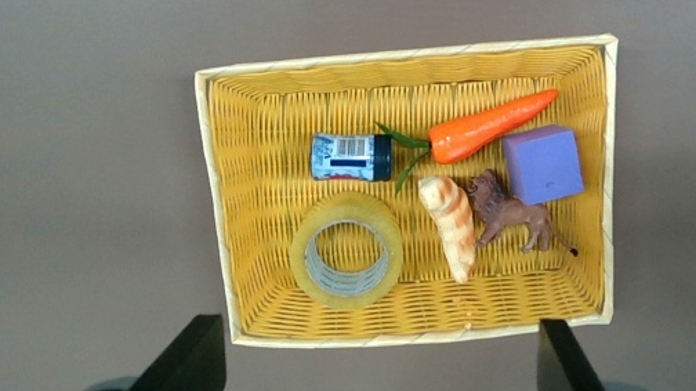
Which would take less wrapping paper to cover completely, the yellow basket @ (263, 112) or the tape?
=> the tape
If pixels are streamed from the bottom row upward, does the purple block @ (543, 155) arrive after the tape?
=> yes
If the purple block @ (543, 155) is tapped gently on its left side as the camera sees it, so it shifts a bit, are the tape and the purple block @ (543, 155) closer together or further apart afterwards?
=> further apart
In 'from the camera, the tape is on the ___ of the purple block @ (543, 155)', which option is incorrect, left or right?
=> right
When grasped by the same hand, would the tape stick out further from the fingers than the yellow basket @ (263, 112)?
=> no
